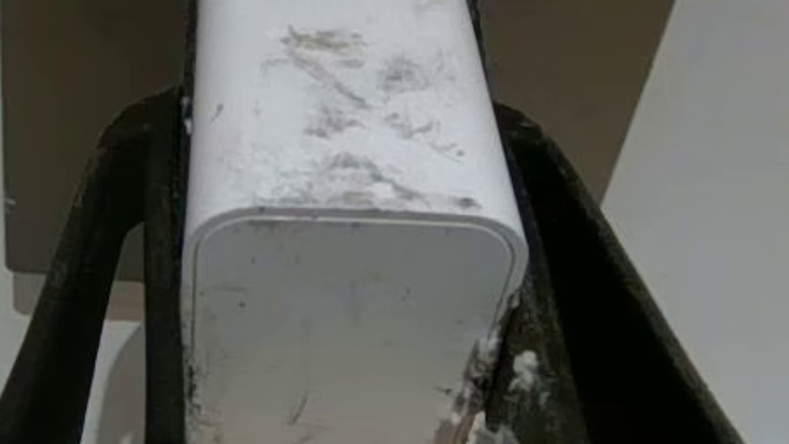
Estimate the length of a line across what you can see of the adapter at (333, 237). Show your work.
True size ≈ 3.0 cm
Endpoints: (182, 237), (524, 237)
Size in the image = 524 - 182 = 342 px
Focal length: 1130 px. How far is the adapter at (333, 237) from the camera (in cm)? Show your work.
Distance from the camera = focal length × true size / size in the image = 1130 × 3.0 / 342 = 9.9 cm
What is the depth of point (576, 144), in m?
0.16
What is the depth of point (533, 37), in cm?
15.1
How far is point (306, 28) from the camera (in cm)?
11.5
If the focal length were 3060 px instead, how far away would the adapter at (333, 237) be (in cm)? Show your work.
Distance from the camera = focal length × true size / size in the image = 3060 × 3.0 / 342 = 26.8 cm
